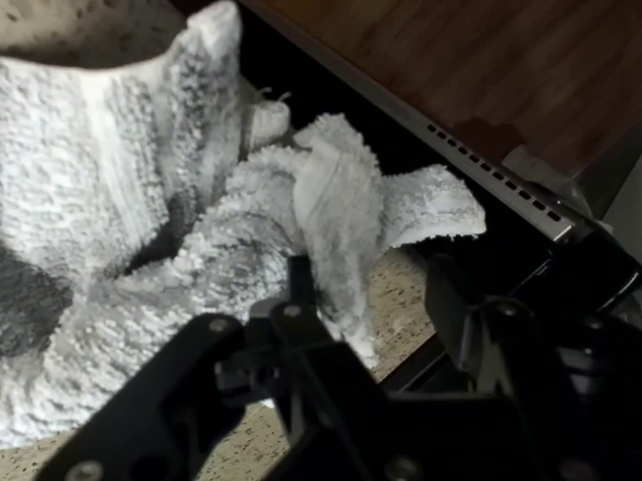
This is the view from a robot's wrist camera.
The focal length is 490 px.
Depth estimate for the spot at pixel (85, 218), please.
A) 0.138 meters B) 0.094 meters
A
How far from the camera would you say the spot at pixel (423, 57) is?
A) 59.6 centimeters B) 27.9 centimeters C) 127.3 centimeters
C
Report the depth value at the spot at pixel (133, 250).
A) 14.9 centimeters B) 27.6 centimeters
A
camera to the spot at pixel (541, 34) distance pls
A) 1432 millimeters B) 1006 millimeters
A
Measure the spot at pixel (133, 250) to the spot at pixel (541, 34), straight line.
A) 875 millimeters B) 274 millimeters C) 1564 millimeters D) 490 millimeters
C
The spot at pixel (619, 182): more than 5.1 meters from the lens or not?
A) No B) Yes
A
